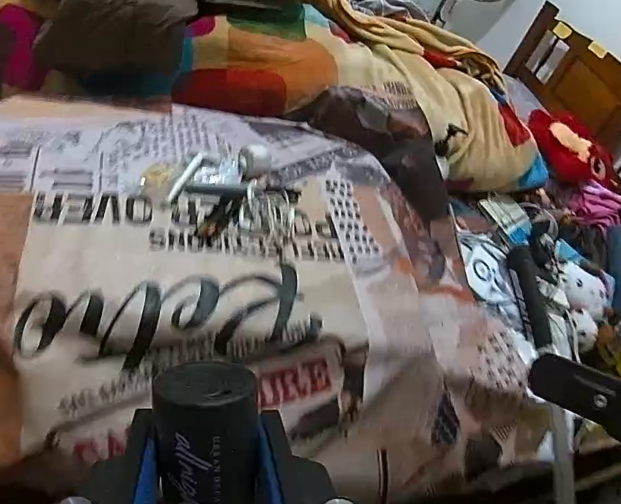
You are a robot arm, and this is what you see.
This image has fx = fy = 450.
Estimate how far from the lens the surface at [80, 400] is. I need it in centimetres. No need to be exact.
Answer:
32
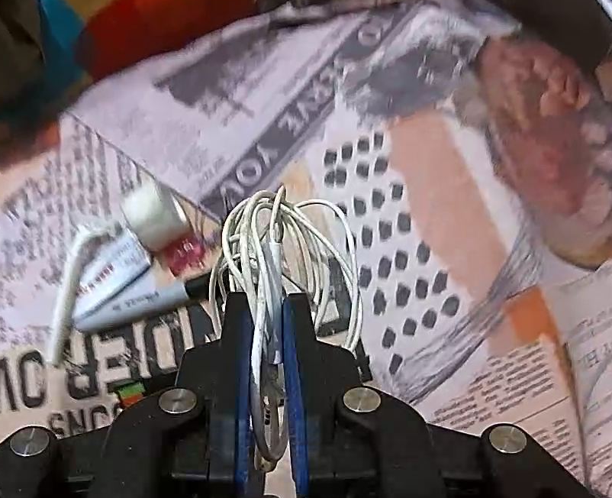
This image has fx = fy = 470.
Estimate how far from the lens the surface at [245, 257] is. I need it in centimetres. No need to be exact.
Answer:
13
